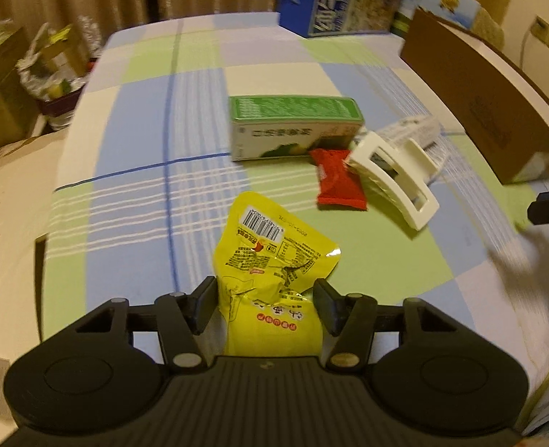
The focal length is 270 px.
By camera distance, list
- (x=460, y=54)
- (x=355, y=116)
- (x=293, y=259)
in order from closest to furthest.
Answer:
(x=293, y=259) < (x=355, y=116) < (x=460, y=54)

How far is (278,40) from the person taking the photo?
39.4 centimetres

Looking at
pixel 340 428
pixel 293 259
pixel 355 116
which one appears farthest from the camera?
pixel 355 116

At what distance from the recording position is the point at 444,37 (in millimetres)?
299

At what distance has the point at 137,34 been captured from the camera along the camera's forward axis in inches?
15.53

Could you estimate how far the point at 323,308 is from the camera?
122 millimetres

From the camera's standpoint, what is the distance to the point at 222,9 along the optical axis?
107.3 centimetres

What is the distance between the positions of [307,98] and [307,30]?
308 mm

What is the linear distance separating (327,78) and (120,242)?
0.331 m

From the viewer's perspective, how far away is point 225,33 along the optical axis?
398mm

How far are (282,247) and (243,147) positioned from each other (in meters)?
0.104

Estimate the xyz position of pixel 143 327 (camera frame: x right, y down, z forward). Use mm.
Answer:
(-49, 40, 88)

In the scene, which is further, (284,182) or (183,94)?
(183,94)

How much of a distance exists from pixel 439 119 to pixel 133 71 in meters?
0.464

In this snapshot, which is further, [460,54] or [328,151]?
[460,54]

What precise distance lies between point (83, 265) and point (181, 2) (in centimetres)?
143.9

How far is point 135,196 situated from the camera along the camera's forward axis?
0.693ft

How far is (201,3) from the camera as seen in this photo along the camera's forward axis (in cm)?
101.4

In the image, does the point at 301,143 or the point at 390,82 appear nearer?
the point at 301,143

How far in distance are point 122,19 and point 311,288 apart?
152.9cm

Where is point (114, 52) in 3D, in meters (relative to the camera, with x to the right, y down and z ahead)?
(-0.285, -0.305, 0.348)

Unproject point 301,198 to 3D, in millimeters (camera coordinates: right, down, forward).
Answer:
(23, -21, 228)

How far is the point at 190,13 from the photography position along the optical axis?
3.434 ft
